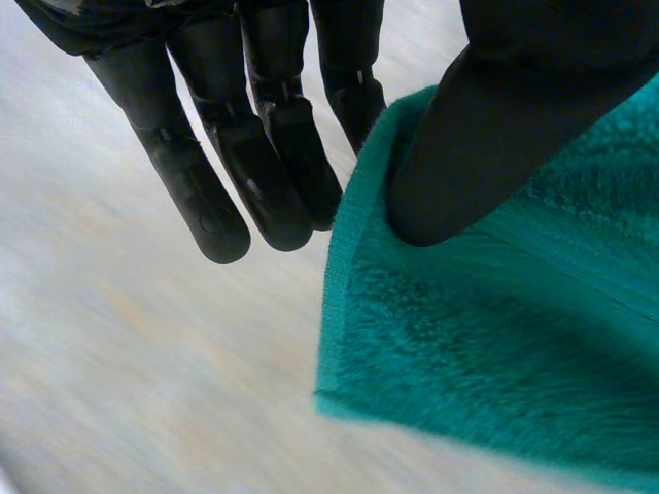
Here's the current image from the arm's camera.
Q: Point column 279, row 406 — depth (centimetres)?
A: about 48 cm
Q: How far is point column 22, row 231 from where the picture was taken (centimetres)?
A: about 57 cm
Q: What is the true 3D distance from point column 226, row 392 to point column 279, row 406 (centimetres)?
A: about 7 cm
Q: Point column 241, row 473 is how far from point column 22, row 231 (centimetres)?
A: about 46 cm
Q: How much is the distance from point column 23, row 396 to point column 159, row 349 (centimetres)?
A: about 18 cm
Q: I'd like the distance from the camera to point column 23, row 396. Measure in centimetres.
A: about 50 cm
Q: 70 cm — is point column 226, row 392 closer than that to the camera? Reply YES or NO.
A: YES
